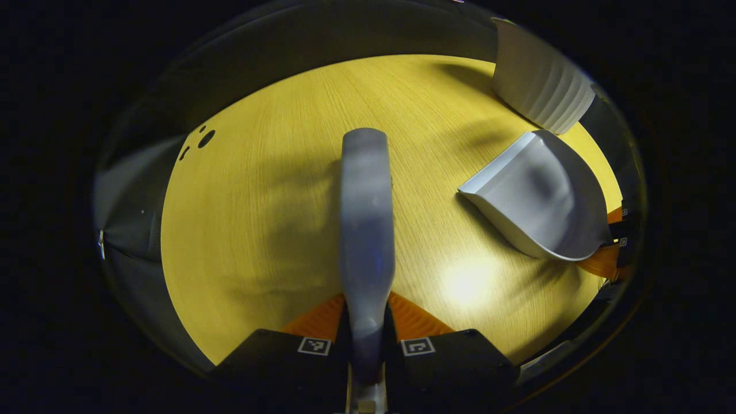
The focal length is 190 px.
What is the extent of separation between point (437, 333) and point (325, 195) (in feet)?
0.52

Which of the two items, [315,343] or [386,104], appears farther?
[386,104]

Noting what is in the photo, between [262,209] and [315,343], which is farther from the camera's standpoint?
[262,209]

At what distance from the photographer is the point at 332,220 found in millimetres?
169

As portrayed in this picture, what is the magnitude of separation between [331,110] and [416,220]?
0.20 meters

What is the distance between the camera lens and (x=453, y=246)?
0.15 metres

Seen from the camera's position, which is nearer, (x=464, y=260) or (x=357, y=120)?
(x=464, y=260)

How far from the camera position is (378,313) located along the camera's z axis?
0.305 ft

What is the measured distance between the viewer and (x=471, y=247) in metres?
0.15

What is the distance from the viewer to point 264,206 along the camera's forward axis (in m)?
0.18

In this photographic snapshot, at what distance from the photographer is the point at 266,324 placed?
0.14 m

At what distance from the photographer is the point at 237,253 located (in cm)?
16.4

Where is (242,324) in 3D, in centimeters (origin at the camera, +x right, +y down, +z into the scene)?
(-14.4, 14.8, 13.4)

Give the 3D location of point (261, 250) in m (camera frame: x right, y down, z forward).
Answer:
(-0.110, 0.047, 0.164)

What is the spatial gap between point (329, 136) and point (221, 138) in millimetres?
215

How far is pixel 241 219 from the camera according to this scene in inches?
6.92

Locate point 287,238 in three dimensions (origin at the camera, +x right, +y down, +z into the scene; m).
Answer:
(-0.079, 0.031, 0.167)

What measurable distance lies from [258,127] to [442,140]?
0.874 feet

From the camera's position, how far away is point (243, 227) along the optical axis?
0.567 feet

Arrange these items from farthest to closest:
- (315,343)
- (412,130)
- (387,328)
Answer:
(412,130) → (387,328) → (315,343)

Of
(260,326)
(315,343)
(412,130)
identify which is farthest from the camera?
(412,130)

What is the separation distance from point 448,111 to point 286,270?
1.000ft

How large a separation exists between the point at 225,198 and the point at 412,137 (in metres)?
0.25
